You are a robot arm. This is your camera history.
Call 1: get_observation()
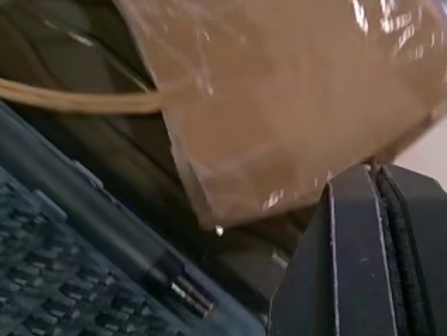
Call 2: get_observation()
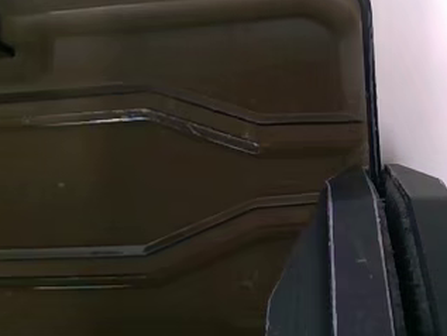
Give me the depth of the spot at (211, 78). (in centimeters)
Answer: 11.0 centimetres
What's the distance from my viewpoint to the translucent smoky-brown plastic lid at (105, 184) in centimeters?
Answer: 11.5 centimetres
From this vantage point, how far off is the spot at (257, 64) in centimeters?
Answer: 10.7 centimetres
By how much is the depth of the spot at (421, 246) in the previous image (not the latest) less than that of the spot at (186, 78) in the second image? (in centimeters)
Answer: 4.6 centimetres
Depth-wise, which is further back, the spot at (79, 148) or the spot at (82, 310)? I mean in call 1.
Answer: the spot at (79, 148)
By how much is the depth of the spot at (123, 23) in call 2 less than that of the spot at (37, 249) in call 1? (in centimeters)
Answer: 9.9 centimetres
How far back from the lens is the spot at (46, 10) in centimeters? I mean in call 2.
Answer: 11.8 centimetres
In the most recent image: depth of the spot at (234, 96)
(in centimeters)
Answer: 10.9 centimetres
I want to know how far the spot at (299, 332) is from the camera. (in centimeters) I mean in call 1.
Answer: 6.3 centimetres
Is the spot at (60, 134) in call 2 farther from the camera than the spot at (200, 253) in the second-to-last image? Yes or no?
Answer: no
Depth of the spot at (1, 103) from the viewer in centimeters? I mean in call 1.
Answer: 23.7 centimetres
